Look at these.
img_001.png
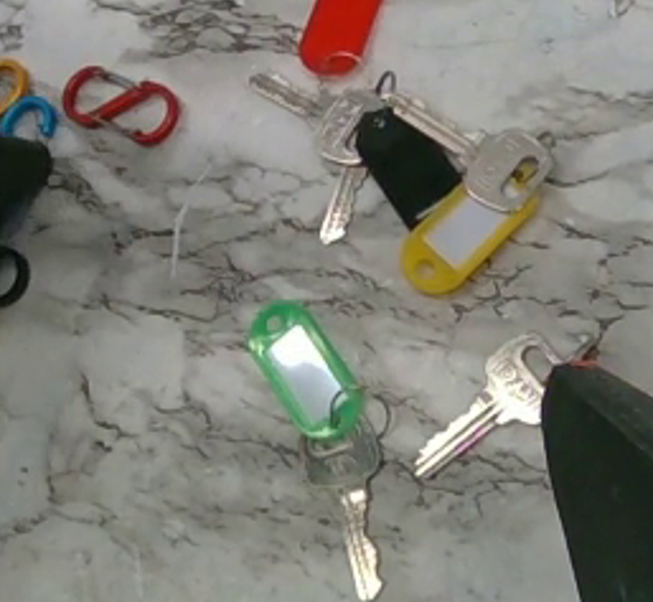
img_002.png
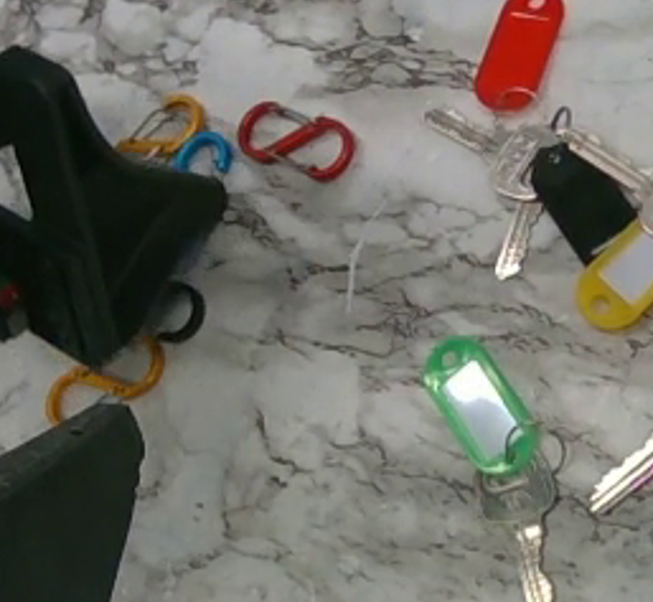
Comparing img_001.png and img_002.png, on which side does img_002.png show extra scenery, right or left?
left
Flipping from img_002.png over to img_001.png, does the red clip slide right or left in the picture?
left
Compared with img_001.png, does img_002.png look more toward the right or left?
left
